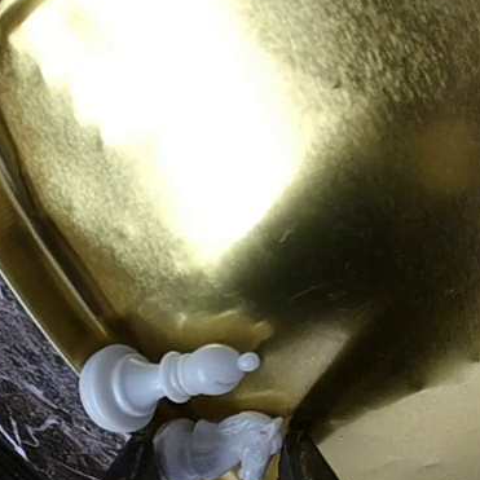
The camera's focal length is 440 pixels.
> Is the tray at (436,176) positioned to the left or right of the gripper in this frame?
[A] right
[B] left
A
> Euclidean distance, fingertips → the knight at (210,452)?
0.6 cm.
